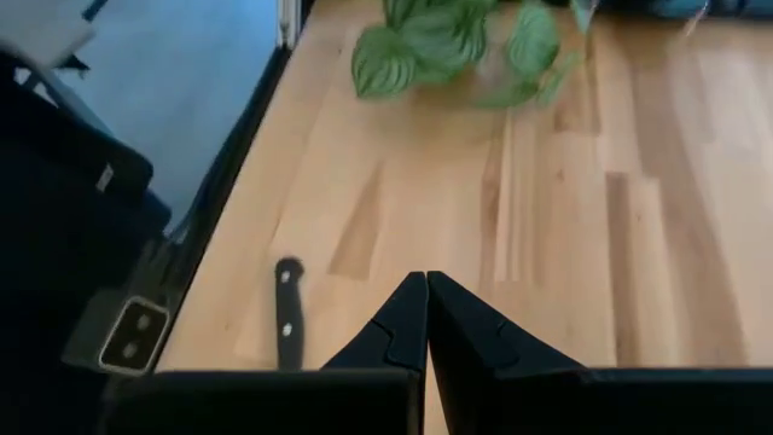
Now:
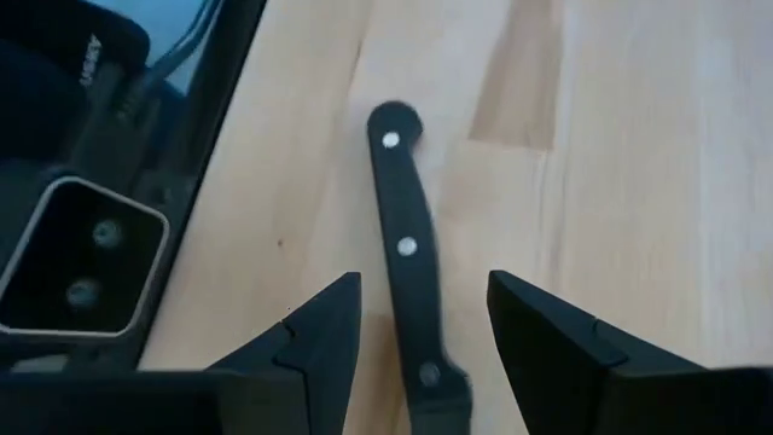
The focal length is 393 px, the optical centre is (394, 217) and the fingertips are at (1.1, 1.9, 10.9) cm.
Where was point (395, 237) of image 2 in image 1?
[282, 325]
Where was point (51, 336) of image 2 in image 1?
[115, 370]
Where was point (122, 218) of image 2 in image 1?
[150, 315]
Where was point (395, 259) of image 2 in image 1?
[281, 337]
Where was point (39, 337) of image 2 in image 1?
[111, 370]
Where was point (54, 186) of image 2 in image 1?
[128, 303]
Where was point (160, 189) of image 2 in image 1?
[165, 296]
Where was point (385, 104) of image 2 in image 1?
[284, 259]
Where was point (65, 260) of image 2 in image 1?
[126, 335]
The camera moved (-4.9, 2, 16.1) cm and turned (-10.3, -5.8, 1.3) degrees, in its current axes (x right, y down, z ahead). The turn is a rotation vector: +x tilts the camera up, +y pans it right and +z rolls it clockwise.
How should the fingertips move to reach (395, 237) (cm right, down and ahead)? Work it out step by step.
In image 1: (282, 325)
Lens distortion: small
With the camera's turn undone = (282, 325) rotated by (10.3, 5.8, -1.3) degrees = (328, 252)
Parallax in x = 328 - 395 = -67 px
Pixels from centre = 328 - 394 = -66 px
Depth = (focal length × move right - pixels from centre × move ahead) / parallax = (393 × (-4.9) - (-66) × 16.1) / (-67) = (-1925.7 - (-1062.6)) / (-67) = -863.1 / (-67) = 12.9 cm
Right of the camera = (x - centre x) × depth / focal length = (395 - 394) × 12.9 / 393 = 0.0 cm
Down from the camera = (y - centre y) × depth / focal length = (237 - 217) × 12.9 / 393 = 0.7 cm
From the fingertips = (right, down, depth) - fingertips = (0.0, 0.7, 12.9) - (1.1, 1.9, 10.9) = (-1.1, -1.2, 2.0) cm
Between the fingers? no
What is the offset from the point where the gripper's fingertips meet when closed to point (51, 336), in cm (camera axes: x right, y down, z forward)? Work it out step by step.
In image 1: (115, 370)
Lens distortion: small
With the camera's turn undone = (115, 370) rotated by (10.3, 5.8, -1.3) degrees = (185, 292)
Parallax in x = 185 - 51 = 134 px
Pixels from centre = 185 - 394 = -209 px
Depth = (focal length × move right - pixels from centre × move ahead) / parallax = (393 × (-4.9) - (-209) × 16.1) / 134 = (-1925.7 - (-3364.9)) / 134 = 1439.2 / 134 = 10.7 cm
Right of the camera ≈ -9.5 cm
Down from the camera ≈ 3.3 cm
From the fingertips = (right, down, depth) - fingertips = (-9.5, 3.3, 10.7) - (1.1, 1.9, 10.9) = (-10.6, 1.4, -0.2) cm
Between the fingers? no
